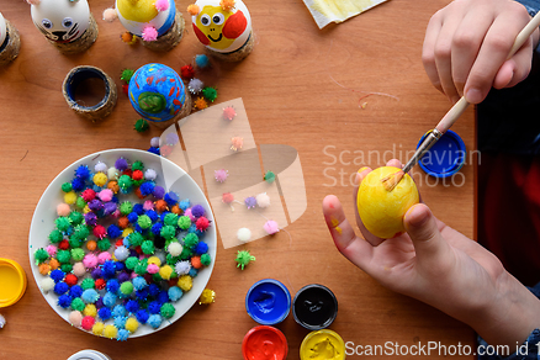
(1) Does the camera see the yellow egg @ <385, 202> at a greater distance than the spot at pixel <201, 174>?
[A] Yes
[B] No
Solution: [B] No
(2) Does the camera see the twine wrapped holder @ <79, 84> at a greater distance than the paintbrush @ <462, 100>?
[A] Yes
[B] No
Solution: [A] Yes
(3) Does the camera see the spot at pixel <504, 250> at a greater distance than the white bowl @ <164, 179>?
[A] No
[B] Yes
Solution: [B] Yes
